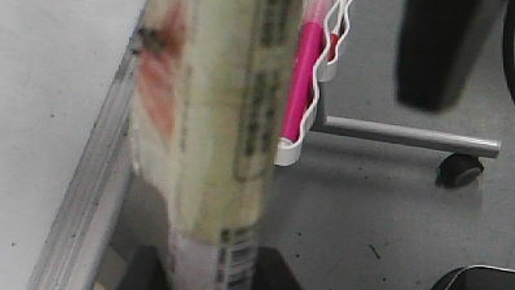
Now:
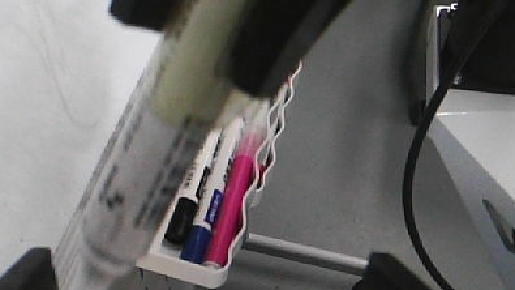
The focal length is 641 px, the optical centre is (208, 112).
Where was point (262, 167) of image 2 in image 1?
[334, 36]
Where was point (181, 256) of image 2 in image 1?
hidden
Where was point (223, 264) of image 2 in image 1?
[295, 139]
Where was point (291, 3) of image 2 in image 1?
moved
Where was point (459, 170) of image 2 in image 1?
out of view
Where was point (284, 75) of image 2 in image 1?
moved
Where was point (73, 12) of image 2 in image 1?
out of view
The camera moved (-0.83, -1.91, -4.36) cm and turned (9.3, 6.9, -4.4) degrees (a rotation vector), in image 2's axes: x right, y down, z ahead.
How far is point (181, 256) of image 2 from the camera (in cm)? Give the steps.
Same point in image 1: hidden, so can't triangulate
Depth ≈ 45.6 cm
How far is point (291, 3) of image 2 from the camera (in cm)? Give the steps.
Same point in image 1: it moved, so can't triangulate
Depth ≈ 10.5 cm
